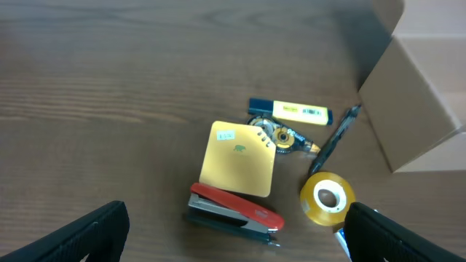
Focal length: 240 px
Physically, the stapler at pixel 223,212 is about 3.7 inches in length.
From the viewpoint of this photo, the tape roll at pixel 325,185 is 10.3 inches away.
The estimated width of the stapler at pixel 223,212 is 1.4 inches.
